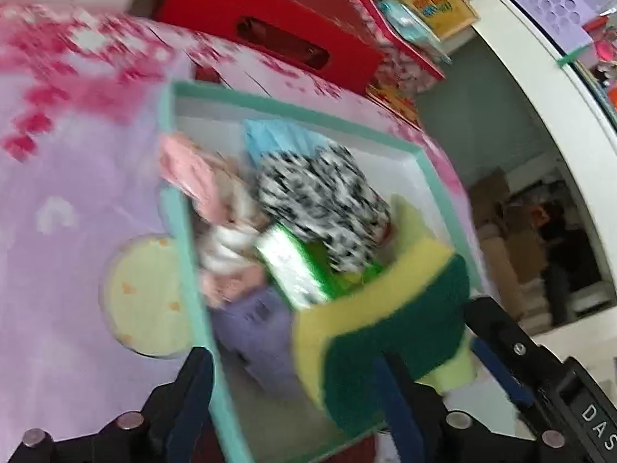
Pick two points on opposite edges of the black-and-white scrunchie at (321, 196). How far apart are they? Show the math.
Physical size ≈ 7.4 cm
Opposite edges: (273, 153), (379, 240)
Apparent size = √((379 − 273)² + (240 − 153)²) = 137 px
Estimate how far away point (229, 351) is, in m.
0.173
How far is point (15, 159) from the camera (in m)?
0.138
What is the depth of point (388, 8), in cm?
44.9
